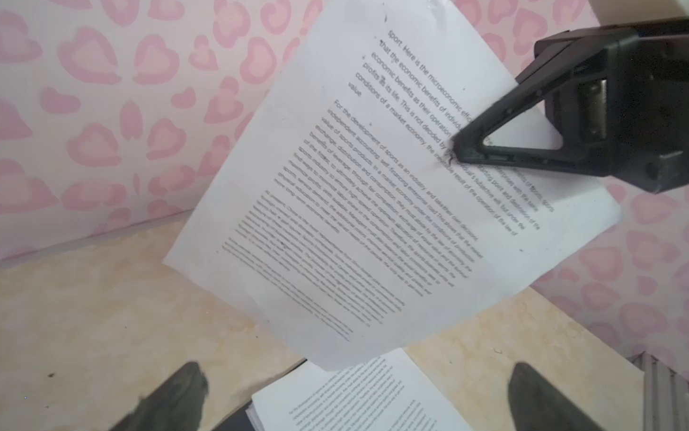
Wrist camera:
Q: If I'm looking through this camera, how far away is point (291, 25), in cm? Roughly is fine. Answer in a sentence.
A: Point (291, 25) lies at roughly 54 cm from the camera.
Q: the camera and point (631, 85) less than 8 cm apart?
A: No.
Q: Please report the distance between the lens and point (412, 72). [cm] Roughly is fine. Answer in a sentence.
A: The distance between the lens and point (412, 72) is 16 cm.
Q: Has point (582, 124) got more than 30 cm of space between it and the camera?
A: No.
